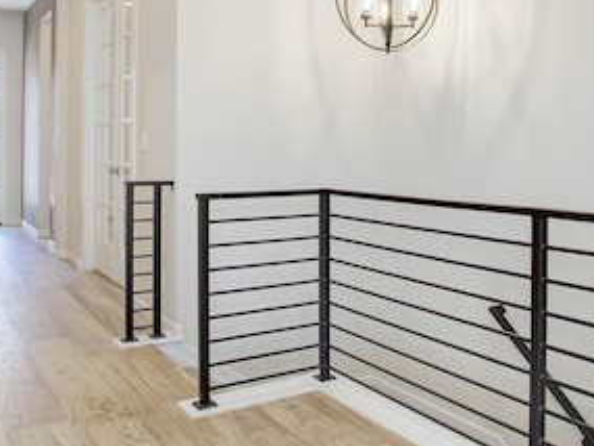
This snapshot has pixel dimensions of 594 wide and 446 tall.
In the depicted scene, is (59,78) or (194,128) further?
(59,78)

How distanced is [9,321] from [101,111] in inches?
77.3

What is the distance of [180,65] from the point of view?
3.59 m

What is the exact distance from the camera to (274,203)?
3.94 metres

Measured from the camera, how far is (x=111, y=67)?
5163 millimetres

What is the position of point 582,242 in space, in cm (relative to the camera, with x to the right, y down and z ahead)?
(129, 9, 296)

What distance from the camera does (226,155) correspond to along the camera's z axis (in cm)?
377

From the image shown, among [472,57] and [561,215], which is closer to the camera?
[561,215]

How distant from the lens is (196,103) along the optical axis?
3654mm

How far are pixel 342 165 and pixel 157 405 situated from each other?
1.91 m

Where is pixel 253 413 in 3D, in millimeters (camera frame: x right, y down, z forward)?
(-160, 726, 2751)

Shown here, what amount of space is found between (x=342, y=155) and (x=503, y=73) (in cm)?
121

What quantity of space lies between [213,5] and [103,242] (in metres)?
2.44

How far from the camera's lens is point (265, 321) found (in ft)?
13.1

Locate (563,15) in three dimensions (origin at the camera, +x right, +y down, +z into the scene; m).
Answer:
(1.24, -0.96, 2.95)

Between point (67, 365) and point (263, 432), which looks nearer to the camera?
point (263, 432)

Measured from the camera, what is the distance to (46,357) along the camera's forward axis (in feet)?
11.4

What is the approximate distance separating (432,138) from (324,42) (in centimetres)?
90

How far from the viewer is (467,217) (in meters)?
3.62

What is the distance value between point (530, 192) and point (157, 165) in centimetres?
208

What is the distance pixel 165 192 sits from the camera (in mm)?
3872

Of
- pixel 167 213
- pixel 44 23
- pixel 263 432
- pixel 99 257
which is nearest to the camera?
pixel 263 432

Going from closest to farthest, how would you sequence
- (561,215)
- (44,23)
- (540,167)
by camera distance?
(561,215), (540,167), (44,23)
